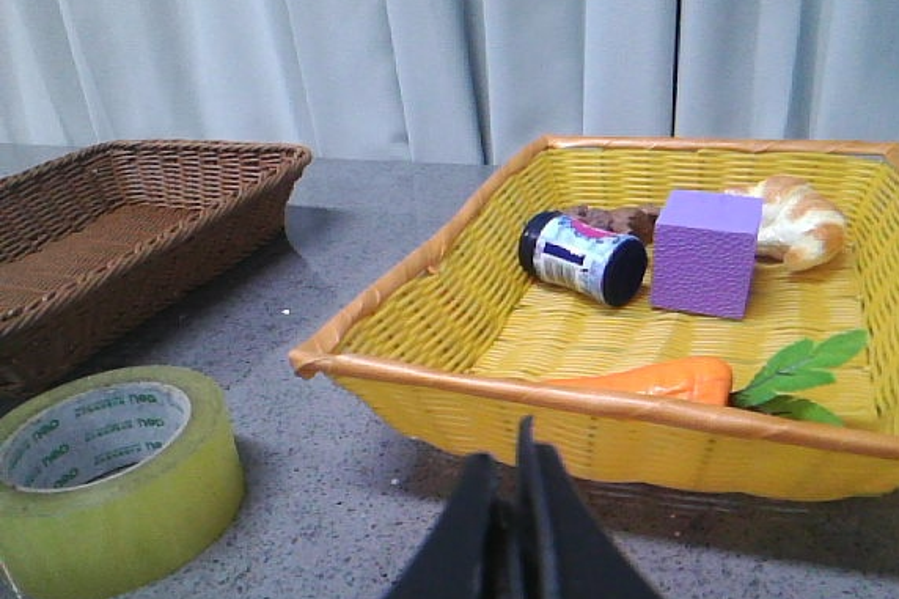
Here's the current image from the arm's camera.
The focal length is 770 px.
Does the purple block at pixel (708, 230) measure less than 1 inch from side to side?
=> No.
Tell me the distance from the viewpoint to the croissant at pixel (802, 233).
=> Approximately 20.3 inches.
